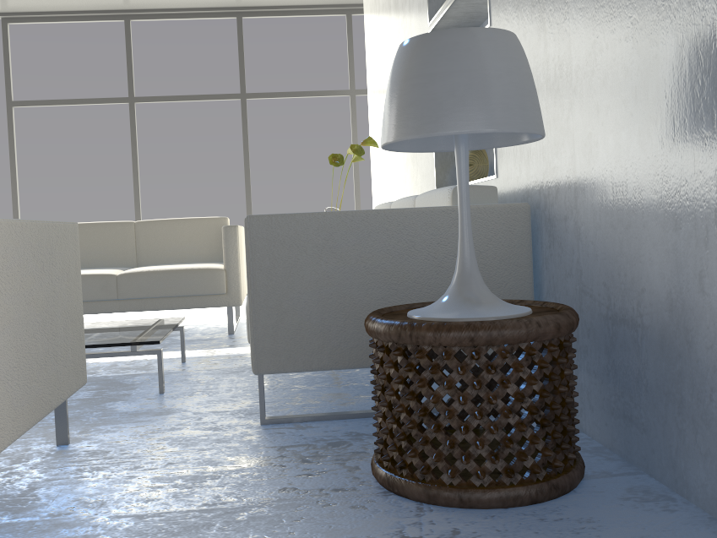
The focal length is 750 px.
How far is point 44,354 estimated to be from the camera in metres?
1.64

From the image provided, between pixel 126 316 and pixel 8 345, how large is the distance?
13.0ft

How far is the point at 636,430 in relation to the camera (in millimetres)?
1631

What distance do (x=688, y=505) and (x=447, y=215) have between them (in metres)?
0.96

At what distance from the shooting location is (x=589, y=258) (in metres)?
1.81

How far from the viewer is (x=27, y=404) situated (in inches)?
59.8

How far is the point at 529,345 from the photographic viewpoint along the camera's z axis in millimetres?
1441

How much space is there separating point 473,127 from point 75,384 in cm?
118

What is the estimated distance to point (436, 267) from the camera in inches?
82.4

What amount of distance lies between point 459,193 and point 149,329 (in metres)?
1.66

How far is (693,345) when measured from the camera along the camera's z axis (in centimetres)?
139

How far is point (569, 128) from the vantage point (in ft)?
6.18

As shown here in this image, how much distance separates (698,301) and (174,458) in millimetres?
1228

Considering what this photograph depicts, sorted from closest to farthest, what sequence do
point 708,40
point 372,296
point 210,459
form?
point 708,40 → point 210,459 → point 372,296

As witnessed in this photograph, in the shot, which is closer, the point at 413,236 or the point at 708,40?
the point at 708,40

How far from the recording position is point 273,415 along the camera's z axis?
7.29ft

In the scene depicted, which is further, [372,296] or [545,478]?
[372,296]

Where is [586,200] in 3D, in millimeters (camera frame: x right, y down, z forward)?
(546, -164, 1810)

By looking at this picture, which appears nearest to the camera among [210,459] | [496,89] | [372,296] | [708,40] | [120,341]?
[708,40]

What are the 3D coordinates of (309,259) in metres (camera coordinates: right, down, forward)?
(-0.13, -0.03, 2.05)

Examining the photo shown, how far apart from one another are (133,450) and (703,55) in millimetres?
1559

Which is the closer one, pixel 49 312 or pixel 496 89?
pixel 496 89

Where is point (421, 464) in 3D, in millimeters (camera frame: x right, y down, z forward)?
(123, 381, 1481)
